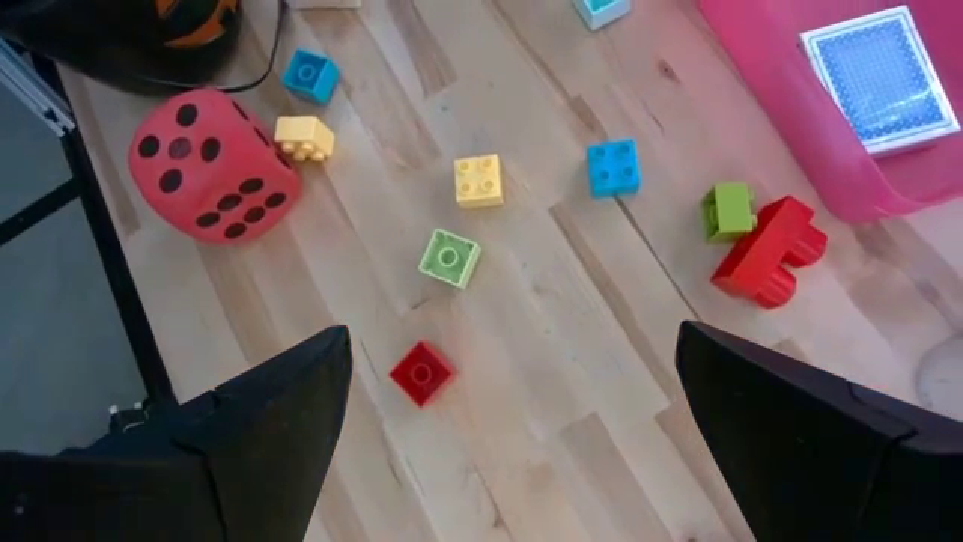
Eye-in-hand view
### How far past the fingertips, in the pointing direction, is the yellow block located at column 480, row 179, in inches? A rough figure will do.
10

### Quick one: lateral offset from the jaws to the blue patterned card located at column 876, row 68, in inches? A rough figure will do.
right by 10

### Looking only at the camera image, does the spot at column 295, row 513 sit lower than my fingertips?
Yes

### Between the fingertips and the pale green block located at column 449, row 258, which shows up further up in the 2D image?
The pale green block located at column 449, row 258

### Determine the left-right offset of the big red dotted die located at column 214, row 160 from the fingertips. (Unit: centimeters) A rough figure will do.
left by 18

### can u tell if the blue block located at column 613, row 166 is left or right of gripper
right

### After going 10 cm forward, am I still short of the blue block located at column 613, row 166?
Yes

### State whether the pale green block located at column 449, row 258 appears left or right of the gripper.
left

